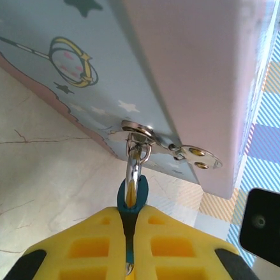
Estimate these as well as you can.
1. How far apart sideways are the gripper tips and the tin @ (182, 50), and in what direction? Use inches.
right by 0.3 in
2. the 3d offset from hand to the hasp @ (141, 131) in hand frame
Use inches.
right by 0.1 in, up by 1.4 in, forward by 0.2 in
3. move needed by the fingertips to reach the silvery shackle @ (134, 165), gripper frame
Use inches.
right by 0.1 in, up by 0.9 in, forward by 0.1 in
